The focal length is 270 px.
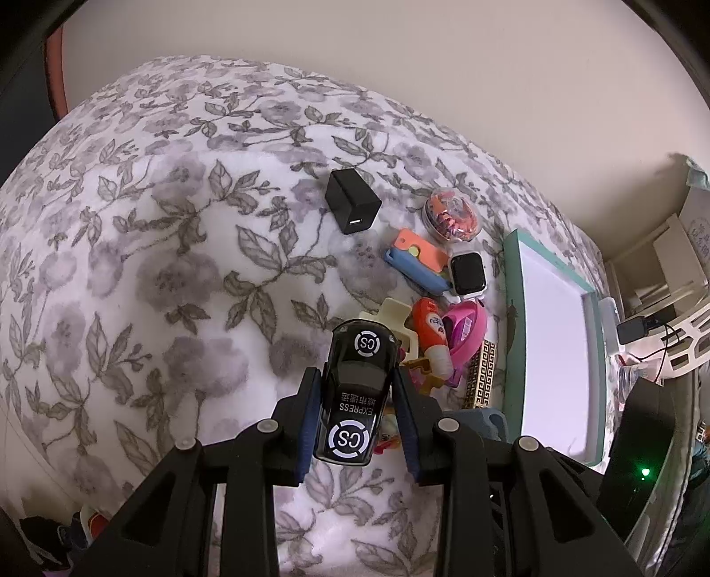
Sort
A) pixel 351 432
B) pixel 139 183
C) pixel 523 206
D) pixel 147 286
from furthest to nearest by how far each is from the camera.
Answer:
pixel 523 206 → pixel 139 183 → pixel 147 286 → pixel 351 432

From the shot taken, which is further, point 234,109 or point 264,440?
point 234,109

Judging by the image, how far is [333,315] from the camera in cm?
22.1

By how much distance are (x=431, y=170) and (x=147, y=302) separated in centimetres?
36.6

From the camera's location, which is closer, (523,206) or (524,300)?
(524,300)

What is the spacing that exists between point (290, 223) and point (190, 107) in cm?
28.5

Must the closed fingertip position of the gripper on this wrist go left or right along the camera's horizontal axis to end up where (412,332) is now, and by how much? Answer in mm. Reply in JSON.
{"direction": "right", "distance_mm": 47}

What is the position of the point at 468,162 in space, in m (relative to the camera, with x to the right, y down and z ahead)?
(0.194, -0.242, 0.387)

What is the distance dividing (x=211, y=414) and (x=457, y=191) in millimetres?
339

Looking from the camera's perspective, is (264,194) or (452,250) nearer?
(264,194)

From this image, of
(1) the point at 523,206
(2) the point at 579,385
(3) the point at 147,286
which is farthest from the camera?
(1) the point at 523,206

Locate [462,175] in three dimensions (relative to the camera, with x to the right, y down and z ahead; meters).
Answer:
(0.165, -0.198, 0.358)

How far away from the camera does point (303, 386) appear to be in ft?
0.327

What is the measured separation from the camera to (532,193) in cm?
43.0

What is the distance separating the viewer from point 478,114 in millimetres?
387

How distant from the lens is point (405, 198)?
0.299 metres

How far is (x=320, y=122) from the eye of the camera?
31.7 cm

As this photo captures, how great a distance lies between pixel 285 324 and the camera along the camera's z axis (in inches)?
8.15

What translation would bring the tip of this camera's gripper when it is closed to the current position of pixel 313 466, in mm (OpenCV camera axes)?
(-29, 82, 42)

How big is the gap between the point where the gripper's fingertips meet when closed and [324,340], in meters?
0.084

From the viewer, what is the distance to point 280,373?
0.192 m

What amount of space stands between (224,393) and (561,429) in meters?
0.379

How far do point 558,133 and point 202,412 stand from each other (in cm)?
69.0

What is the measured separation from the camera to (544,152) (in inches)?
15.55

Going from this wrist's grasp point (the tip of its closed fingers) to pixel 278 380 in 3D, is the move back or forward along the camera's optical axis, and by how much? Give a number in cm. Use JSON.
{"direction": "forward", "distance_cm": 5.9}

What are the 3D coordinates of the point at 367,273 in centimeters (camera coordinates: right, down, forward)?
(1.2, -2.9, 24.5)

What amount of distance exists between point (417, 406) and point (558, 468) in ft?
0.175
